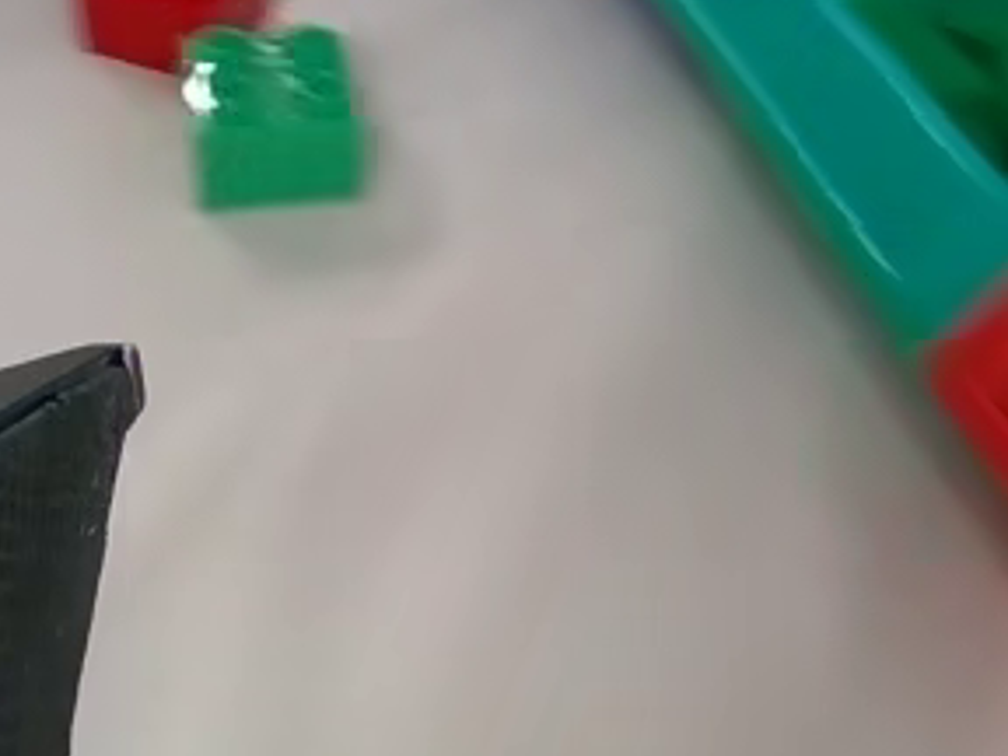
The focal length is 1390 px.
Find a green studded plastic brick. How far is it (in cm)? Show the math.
Location: (267, 92)
Endpoints: (192, 122), (356, 107)
Span in pixels = sqrt((356 - 192)**2 + (122 - 107)**2) = 165 px
Actual span ~ 3.0 cm
Distance = focal length * actual span / span in pixels = 1390 * 3.0 / 165 = 25.3 cm
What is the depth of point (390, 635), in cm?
19.2
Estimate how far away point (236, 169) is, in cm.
25.4
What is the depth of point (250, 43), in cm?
26.6
